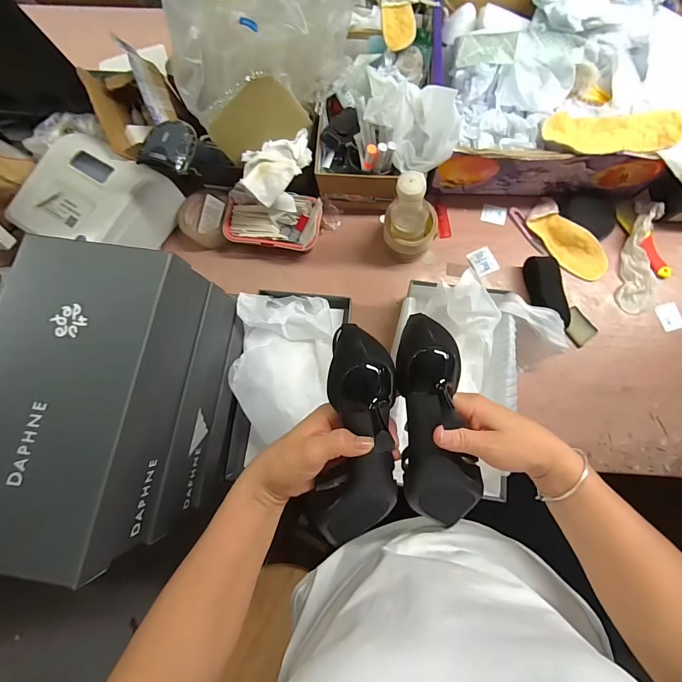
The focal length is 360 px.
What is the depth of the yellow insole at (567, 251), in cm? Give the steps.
Edge pixels: (542, 216), (601, 278)
Physical size ≈ 15.4 cm
Size in pixels = √((601 - 542)² + (278 - 216)²) = 86 px
Depth = focal length × physical size / size in pixels = 360 × 15.4 / 86 = 64.5 cm
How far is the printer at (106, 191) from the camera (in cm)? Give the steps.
Edge pixels: (33, 169), (164, 242)
Physical size ≈ 25.3 cm
Size in pixels = √((164 - 33)² + (242 - 169)²) = 150 px
Depth = focal length × physical size / size in pixels = 360 × 25.3 / 150 = 60.7 cm
